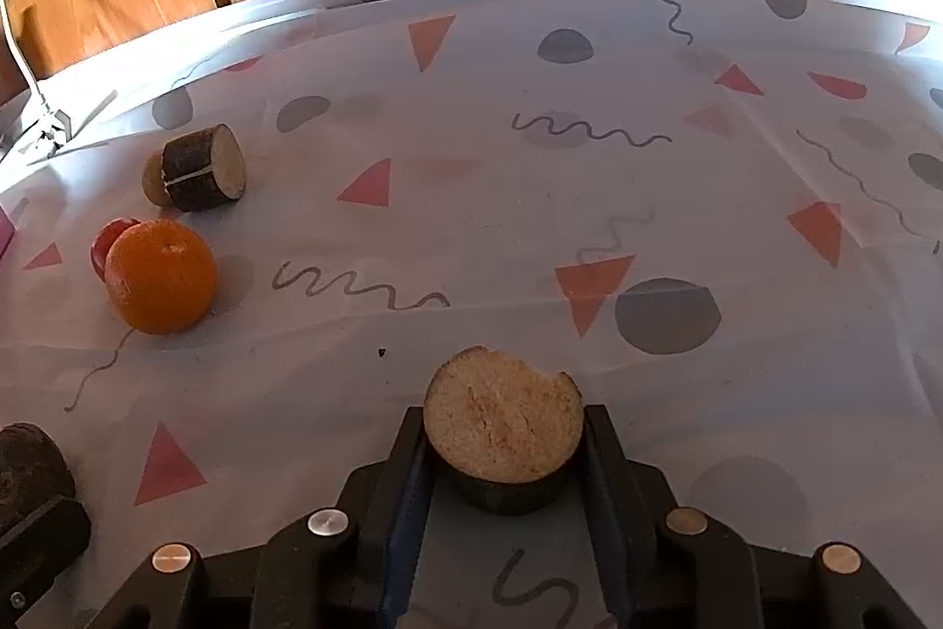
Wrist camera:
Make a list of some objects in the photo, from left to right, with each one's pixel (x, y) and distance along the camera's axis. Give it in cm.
1. red tomato: [100, 249], 16.8 cm
2. orange fruit: [160, 276], 14.5 cm

